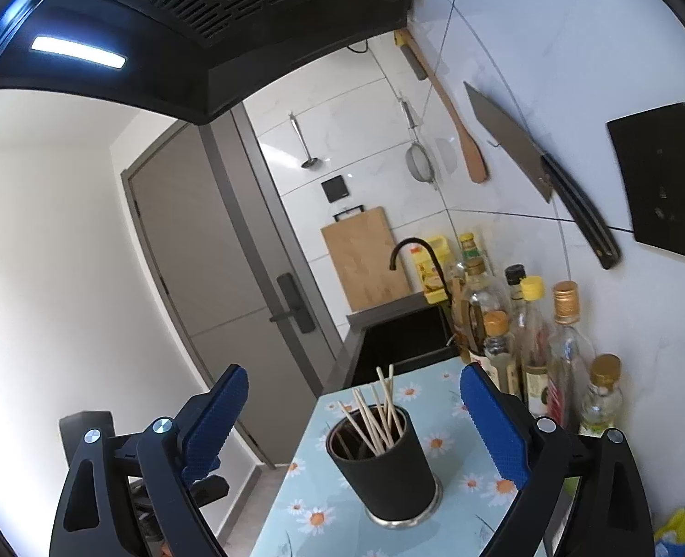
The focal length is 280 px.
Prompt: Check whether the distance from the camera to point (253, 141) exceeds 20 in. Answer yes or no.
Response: yes

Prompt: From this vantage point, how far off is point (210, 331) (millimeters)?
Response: 1373 mm.

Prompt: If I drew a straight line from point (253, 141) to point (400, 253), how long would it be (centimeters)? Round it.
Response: I'd say 79 cm.

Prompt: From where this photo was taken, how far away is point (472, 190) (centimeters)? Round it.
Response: It's about 57 cm away.

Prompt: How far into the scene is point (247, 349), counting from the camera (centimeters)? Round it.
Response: Its depth is about 135 cm.

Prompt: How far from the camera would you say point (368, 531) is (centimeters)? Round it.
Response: Point (368, 531) sits about 28 cm away.

